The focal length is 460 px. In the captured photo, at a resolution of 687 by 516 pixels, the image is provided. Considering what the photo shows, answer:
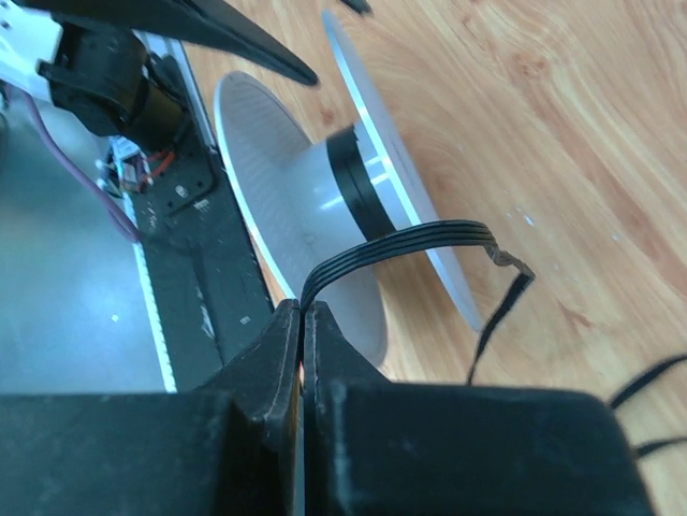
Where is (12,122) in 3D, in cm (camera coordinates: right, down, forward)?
(-48.6, -20.0, 62.8)

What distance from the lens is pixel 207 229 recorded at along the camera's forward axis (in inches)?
17.56

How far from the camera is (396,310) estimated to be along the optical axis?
0.364 m

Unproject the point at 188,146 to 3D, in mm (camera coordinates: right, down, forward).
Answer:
(-164, -117, 472)

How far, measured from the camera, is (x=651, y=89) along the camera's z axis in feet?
1.101

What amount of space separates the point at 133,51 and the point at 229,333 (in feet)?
0.865

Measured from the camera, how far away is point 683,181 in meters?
0.316

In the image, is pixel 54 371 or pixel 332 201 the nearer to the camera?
pixel 332 201

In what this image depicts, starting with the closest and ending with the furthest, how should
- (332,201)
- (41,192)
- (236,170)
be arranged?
(236,170)
(332,201)
(41,192)

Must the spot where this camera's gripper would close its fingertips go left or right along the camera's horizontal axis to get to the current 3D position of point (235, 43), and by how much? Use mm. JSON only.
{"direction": "left", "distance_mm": 24}

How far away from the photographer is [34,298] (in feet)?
1.707

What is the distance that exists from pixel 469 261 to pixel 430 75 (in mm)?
166

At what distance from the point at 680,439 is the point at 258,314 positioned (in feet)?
0.990

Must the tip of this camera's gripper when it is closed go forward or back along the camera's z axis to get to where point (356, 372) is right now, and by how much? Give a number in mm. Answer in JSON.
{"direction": "back", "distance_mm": 61}

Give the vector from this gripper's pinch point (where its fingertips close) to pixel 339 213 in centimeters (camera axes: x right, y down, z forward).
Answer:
(1.7, -4.1, 9.6)

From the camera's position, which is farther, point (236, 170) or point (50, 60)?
point (50, 60)

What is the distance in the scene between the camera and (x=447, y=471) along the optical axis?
0.103 ft

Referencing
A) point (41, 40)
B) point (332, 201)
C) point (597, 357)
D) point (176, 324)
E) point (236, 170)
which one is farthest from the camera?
point (176, 324)

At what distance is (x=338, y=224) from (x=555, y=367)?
183 mm

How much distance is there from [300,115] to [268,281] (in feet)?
0.533

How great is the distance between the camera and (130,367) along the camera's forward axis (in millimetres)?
442

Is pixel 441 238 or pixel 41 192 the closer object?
pixel 441 238

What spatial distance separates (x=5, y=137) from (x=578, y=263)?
28.95 inches

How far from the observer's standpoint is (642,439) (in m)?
0.292

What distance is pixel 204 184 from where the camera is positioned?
0.453 meters

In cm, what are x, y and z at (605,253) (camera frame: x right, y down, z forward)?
(17.4, -0.3, 32.2)

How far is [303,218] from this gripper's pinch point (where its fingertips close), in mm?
105
